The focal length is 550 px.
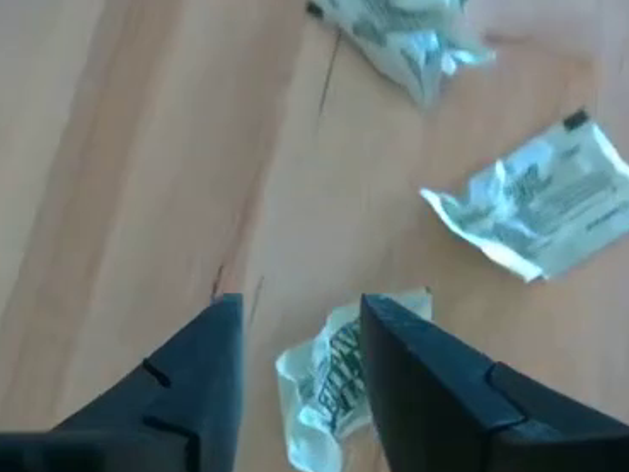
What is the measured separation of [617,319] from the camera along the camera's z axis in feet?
0.491

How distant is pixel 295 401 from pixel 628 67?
136 mm

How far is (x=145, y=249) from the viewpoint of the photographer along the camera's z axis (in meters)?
0.162

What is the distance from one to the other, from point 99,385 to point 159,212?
0.053 meters

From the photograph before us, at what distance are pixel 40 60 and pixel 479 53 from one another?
0.146 metres

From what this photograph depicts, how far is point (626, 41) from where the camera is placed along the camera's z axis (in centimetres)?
17.2

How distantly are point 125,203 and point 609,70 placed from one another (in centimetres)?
14.9

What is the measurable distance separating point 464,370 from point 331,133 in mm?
105

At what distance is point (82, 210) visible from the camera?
16.7 cm

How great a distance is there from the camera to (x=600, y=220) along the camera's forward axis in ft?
0.509

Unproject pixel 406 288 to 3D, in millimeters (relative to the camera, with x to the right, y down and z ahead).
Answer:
(25, 14, 155)

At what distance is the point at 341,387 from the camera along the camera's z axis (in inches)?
5.56

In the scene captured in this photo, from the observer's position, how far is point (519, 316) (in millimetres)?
151

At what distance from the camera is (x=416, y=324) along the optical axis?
9.5cm

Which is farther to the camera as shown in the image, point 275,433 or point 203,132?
point 203,132

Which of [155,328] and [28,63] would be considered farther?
[28,63]

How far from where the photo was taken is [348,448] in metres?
0.144

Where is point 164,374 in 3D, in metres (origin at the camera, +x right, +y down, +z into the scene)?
(-0.020, 0.018, 0.071)

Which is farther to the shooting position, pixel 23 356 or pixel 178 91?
pixel 178 91

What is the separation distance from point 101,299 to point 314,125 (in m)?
0.082

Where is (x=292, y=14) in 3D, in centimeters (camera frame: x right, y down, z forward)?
(-0.8, -7.3, 18.2)
